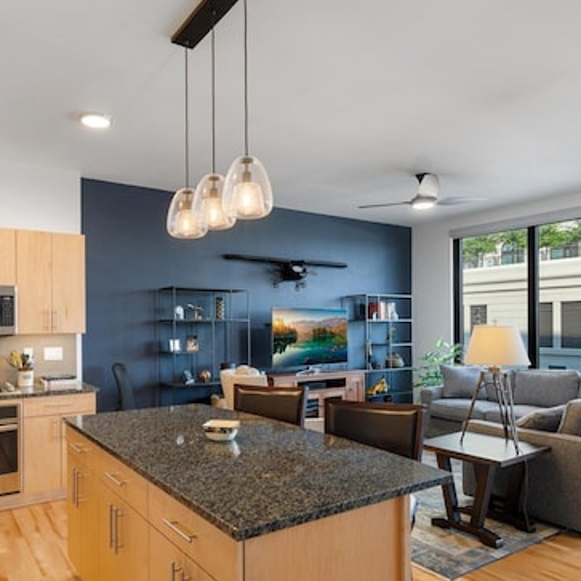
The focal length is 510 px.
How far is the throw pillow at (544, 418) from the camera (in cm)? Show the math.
Edges: (520, 419), (560, 424)
Actual size: about 28.7 cm
Size in the image = sqrt((560 - 520)^2 + (424 - 419)^2) = 40 px
Distance = focal length * actual size / size in the image = 510 * 28.7 / 40 = 365.9 cm
